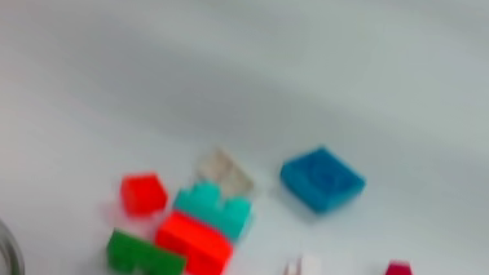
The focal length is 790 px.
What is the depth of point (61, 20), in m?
0.449
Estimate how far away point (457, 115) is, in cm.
49.9
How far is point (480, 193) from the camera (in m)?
0.436
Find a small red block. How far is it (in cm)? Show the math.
Location: (142, 193)
Edges: (122, 197), (166, 192)
Size in the image = sqrt((166 - 122)**2 + (197 - 192)**2) = 44 px
Actual size ~ 1.9 cm
Distance from the camera = focal length * actual size / size in the image = 790 * 1.9 / 44 = 34.1 cm
